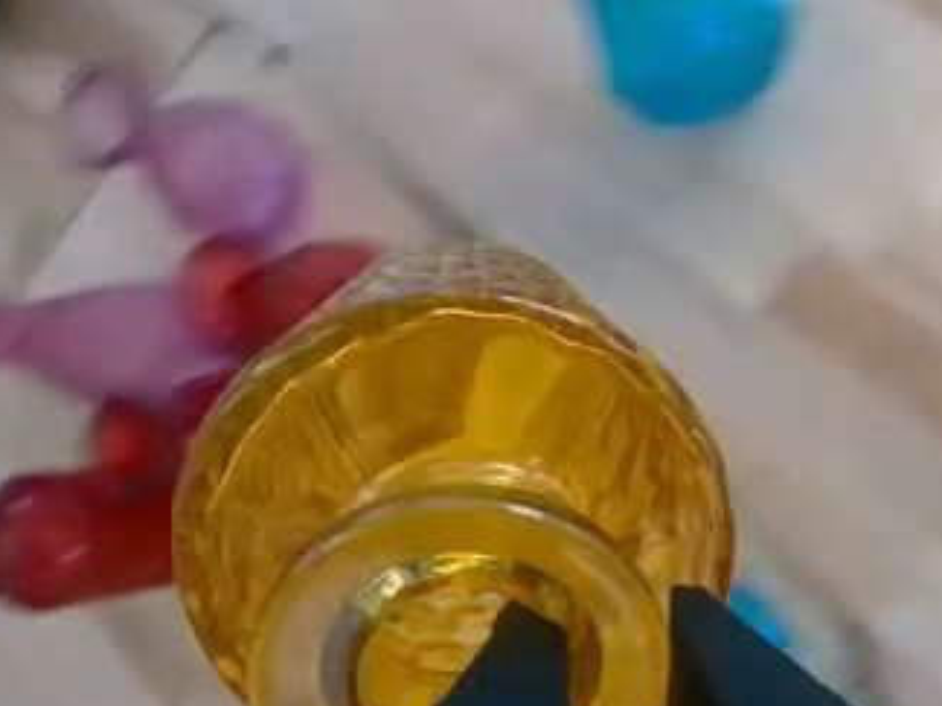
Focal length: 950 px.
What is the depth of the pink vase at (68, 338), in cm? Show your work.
Actual size ≈ 3.6 cm
Edge pixels: (67, 391), (69, 295)
Apparent size = √((69 − 67)² + (391 − 295)²) = 96 px
Distance from the camera = focal length × actual size / apparent size = 950 × 3.6 / 96 = 35.6 cm
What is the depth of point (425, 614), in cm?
10.2
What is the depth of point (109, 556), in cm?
34.5
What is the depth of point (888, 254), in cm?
39.2
